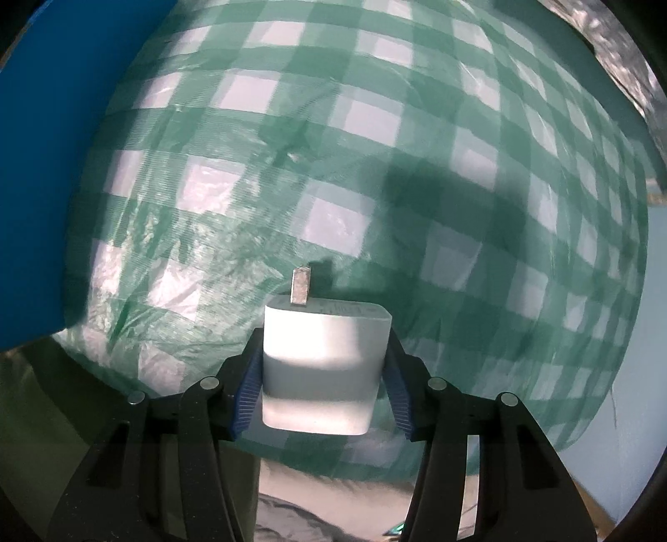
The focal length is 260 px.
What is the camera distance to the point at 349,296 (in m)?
0.131

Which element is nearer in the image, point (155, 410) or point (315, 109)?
point (155, 410)

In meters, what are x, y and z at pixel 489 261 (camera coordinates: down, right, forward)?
(-0.005, 0.099, 0.131)

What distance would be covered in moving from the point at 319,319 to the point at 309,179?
0.230ft

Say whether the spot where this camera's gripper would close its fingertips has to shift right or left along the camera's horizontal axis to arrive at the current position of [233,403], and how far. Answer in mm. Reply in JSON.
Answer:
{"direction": "left", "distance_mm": 29}

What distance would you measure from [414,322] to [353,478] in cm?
12.9

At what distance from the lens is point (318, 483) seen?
0.144 meters

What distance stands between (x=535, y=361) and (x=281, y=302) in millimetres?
193

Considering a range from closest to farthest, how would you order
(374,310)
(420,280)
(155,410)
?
(155,410) → (374,310) → (420,280)

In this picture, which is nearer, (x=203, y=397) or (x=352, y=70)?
(x=203, y=397)

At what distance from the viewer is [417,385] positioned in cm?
7.7

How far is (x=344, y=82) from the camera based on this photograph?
0.120 meters

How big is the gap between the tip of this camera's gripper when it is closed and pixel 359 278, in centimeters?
3.7

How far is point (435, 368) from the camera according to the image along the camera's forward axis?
0.447ft

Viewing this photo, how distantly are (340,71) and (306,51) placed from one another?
2.8cm

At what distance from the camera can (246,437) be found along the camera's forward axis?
5.40 inches

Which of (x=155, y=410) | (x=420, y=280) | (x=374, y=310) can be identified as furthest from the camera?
(x=420, y=280)

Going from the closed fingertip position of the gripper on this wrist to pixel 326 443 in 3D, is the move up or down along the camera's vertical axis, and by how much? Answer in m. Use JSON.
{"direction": "down", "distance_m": 0.076}

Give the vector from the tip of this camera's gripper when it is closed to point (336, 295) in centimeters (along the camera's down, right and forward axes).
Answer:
(-2.4, 0.5, 0.2)

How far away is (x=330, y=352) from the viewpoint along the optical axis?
10.0 centimetres

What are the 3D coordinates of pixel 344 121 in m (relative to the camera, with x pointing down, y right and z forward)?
(-0.081, 0.011, 0.123)

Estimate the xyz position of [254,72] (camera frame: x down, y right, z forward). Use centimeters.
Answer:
(-11.8, -4.1, 11.6)

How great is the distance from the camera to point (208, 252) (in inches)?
4.92

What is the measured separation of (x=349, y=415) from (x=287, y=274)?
0.074 meters

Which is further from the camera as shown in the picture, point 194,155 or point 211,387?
point 194,155

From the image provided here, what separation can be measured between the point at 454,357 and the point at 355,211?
10.5 centimetres

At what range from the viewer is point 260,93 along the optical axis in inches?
4.64
